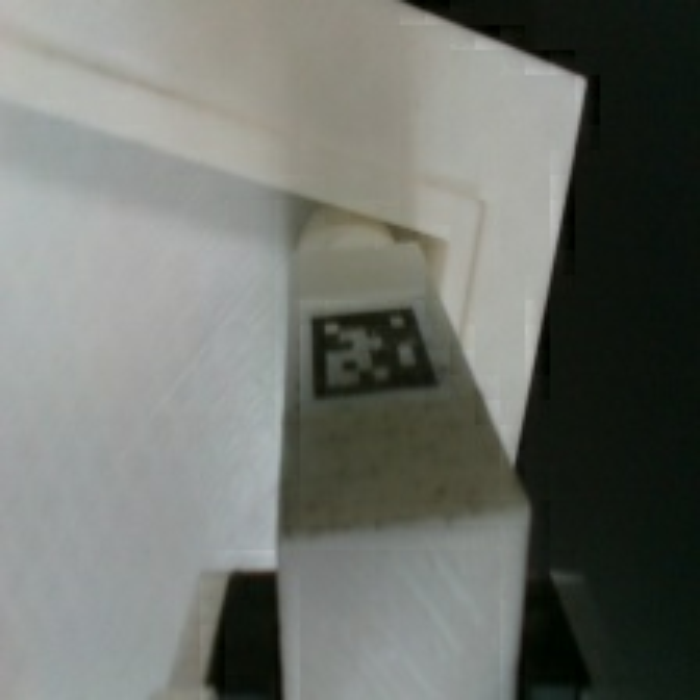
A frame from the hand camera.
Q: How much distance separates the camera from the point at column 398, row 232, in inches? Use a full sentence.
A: In this image, the depth of the point at column 398, row 232 is roughly 4.8 inches.
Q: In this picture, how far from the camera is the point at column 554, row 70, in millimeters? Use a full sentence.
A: In camera coordinates, the point at column 554, row 70 has a depth of 116 millimeters.
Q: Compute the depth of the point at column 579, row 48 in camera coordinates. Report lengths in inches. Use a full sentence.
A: In this image, the depth of the point at column 579, row 48 is roughly 5.5 inches.
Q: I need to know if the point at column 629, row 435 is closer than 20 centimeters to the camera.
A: yes
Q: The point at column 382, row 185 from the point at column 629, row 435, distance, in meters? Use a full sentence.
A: The point at column 382, row 185 and the point at column 629, row 435 are 0.113 meters apart.
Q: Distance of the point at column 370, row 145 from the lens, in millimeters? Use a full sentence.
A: In camera coordinates, the point at column 370, row 145 has a depth of 112 millimeters.
